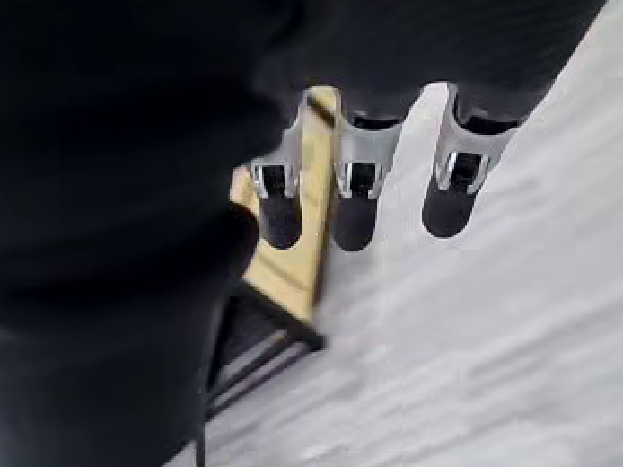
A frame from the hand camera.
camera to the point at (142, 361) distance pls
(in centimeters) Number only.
5.8
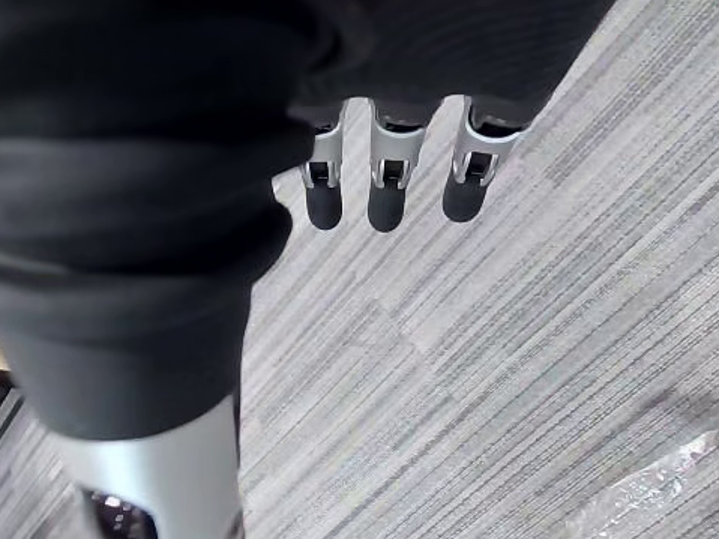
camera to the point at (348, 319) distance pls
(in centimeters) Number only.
83.7
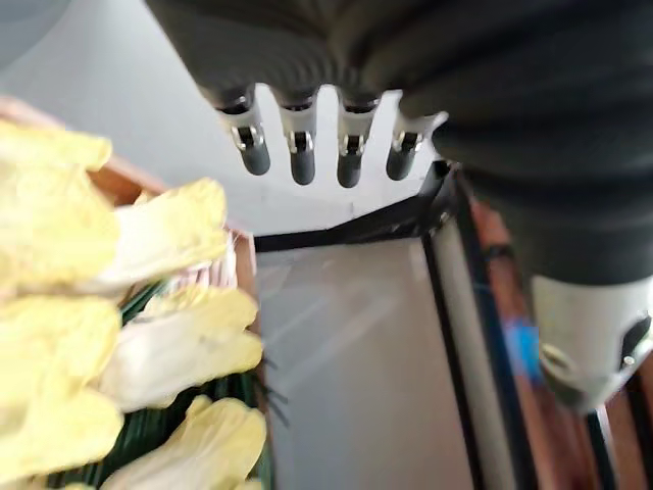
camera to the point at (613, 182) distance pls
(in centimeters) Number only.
5.3
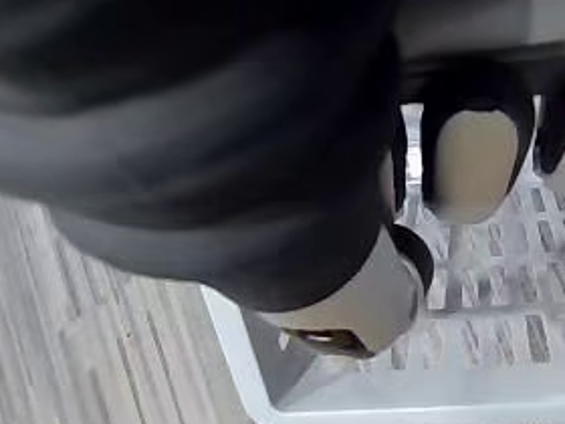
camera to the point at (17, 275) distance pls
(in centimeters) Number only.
122.7
